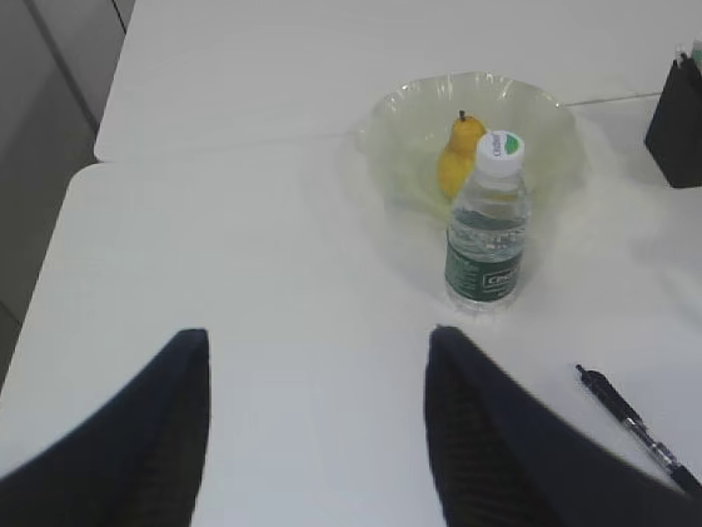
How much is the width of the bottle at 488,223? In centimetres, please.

5 centimetres.

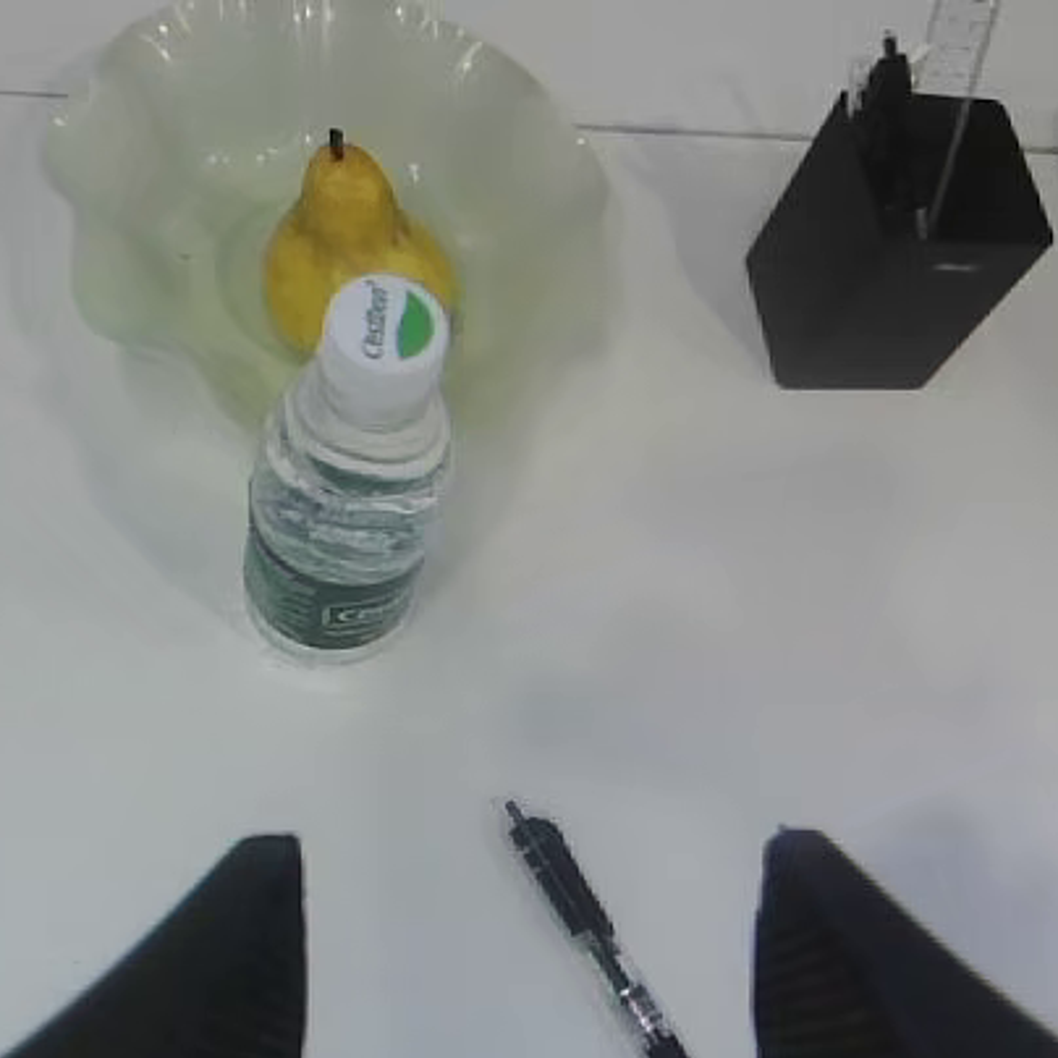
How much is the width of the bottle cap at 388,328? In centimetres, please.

3 centimetres.

